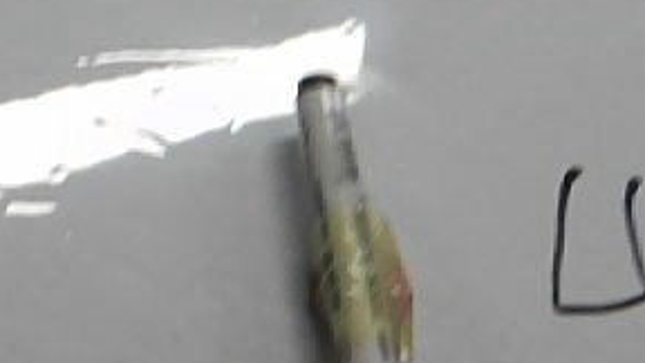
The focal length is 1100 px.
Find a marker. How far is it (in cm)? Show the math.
Position in the image: (363, 287)
Endpoints: (317, 295), (404, 266)
Size in pixels = √((404 - 317)² + (295 - 266)²) = 92 px
Physical size ≈ 2.6 cm
Depth = focal length × physical size / size in pixels = 1100 × 2.6 / 92 = 31.1 cm
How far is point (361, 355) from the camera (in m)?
0.294
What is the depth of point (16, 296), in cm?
30.8
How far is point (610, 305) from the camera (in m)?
0.331
